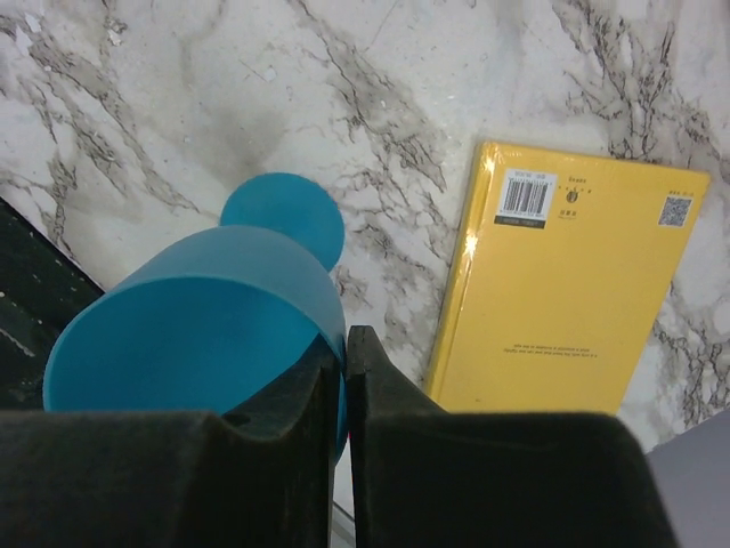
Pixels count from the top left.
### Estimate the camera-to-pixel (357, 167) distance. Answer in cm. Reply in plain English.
The z-distance from the camera to pixel (357, 167) is 26.4 cm.

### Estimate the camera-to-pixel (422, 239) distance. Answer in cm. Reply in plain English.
The z-distance from the camera to pixel (422, 239) is 28.4 cm.

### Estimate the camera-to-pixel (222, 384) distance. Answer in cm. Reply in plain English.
The z-distance from the camera to pixel (222, 384) is 17.4 cm.

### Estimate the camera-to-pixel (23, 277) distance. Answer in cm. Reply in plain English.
The z-distance from the camera to pixel (23, 277) is 27.1 cm.

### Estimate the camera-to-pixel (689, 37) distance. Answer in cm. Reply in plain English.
The z-distance from the camera to pixel (689, 37) is 25.2 cm.

